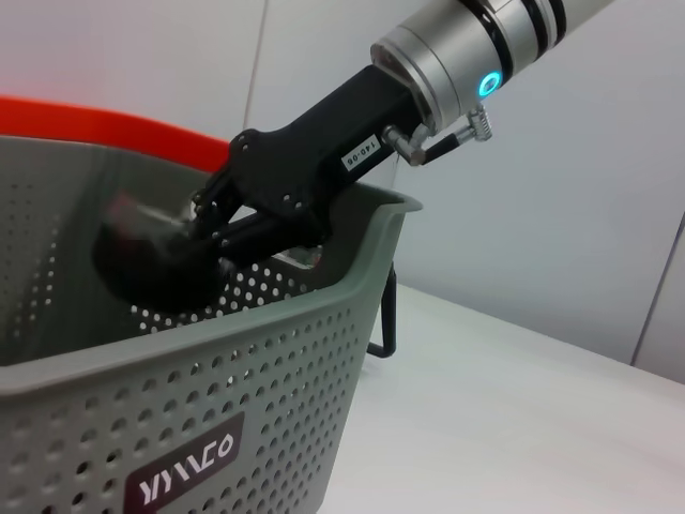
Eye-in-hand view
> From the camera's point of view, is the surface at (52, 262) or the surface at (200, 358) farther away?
surface at (52, 262)
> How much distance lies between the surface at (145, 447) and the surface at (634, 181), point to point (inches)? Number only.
30.9
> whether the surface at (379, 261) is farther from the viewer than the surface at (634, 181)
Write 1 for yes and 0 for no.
0
